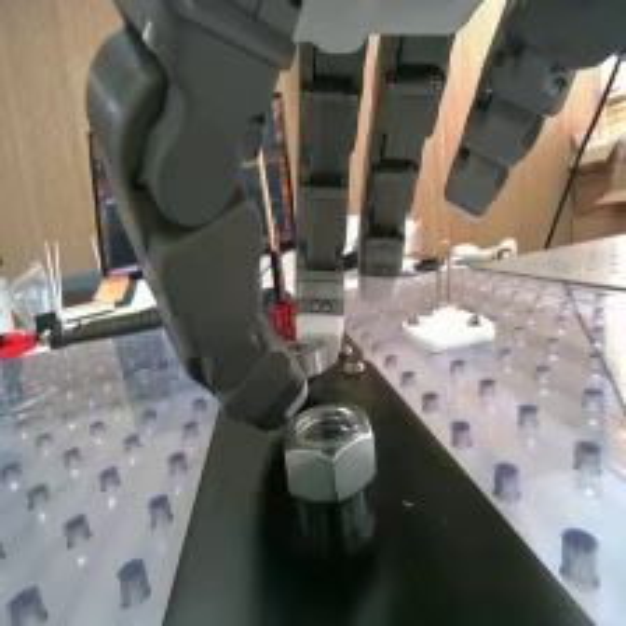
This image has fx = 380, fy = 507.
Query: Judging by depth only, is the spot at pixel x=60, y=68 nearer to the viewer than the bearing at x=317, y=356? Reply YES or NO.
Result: NO
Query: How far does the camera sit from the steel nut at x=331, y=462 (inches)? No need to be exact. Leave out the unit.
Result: 3
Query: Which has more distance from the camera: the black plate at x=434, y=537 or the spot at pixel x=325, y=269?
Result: spot at pixel x=325, y=269
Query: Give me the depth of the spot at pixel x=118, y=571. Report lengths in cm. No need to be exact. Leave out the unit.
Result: 10
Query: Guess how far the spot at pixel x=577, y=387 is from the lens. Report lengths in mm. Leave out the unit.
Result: 140
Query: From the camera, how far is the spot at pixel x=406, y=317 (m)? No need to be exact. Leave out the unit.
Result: 0.28
